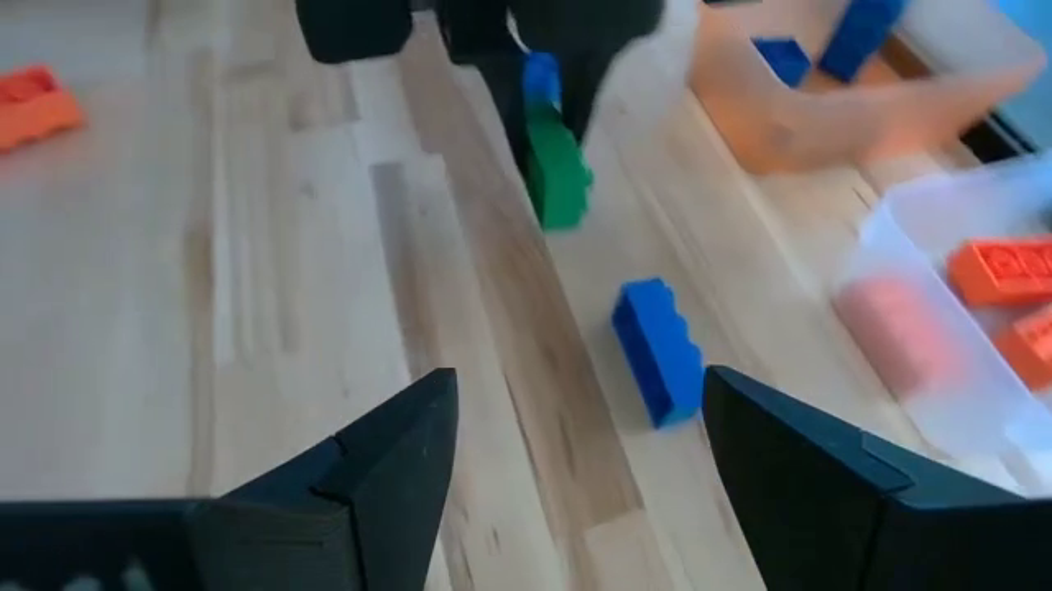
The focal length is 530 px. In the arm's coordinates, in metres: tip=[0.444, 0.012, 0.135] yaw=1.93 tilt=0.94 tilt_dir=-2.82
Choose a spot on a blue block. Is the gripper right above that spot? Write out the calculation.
Blue block: at (663, 353)
Spot straight below the gripper: (544, 519)
Error right in the image ~ 0.051 m
Error up in the image ~ 0.065 m
Image right, in the arm's axes = (cos(yaw), sin(yaw)) = (cos(1.93), sin(1.93)) = (-0.352, 0.936)
Image up, in the arm's axes = (-sin(yaw), cos(yaw)) = (-0.936, -0.352)
Move = error right * image right + error up * image up = 0.051 * (-0.352, 0.936) + 0.065 * (-0.936, -0.352) = (-0.079, 0.025) m
New position = tip + move = (0.444, 0.012) + (-0.079, 0.025) = (0.365, 0.037) m
Length of the move = sqrt((-0.079)**2 + 0.025**2) = 0.083 m
Lined up (within 0.02 m)? 0.083 >= 0.02, so no
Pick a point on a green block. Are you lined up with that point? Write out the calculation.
Green block: at (556, 174)
Spot straight below the gripper: (544, 519)
Error right in the image ~ 0.003 m
Error up in the image ~ 0.146 m
Image right, in the arm's axes = (cos(yaw), sin(yaw)) = (cos(1.93), sin(1.93)) = (-0.352, 0.936)
Image up, in the arm's axes = (-sin(yaw), cos(yaw)) = (-0.936, -0.352)
Move = error right * image right + error up * image up = 0.003 * (-0.352, 0.936) + 0.146 * (-0.936, -0.352) = (-0.138, -0.049) m
New position = tip + move = (0.444, 0.012) + (-0.138, -0.049) = (0.306, -0.037) m
Length of the move = sqrt((-0.138)**2 + (-0.049)**2) = 0.146 m
Lined up (within 0.02 m)? 0.146 >= 0.02, so no
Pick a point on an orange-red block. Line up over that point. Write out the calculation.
Orange-red block: at (38, 105)
Spot straight below the gripper: (544, 519)
Error right in the image ~ -0.287 m
Error up in the image ~ 0.207 m
Image right, in the arm's axes = (cos(yaw), sin(yaw)) = (cos(1.93), sin(1.93)) = (-0.352, 0.936)
Image up, in the arm's axes = (-sin(yaw), cos(yaw)) = (-0.936, -0.352)
Move = error right * image right + error up * image up = -0.287 * (-0.352, 0.936) + 0.207 * (-0.936, -0.352) = (-0.093, -0.341) m
New position = tip + move = (0.444, 0.012) + (-0.093, -0.341) = (0.351, -0.329) m
Length of the move = sqrt((-0.093)**2 + (-0.341)**2) = 0.353 m
Lined up already (within 0.02 m)? 0.353 >= 0.02, so no
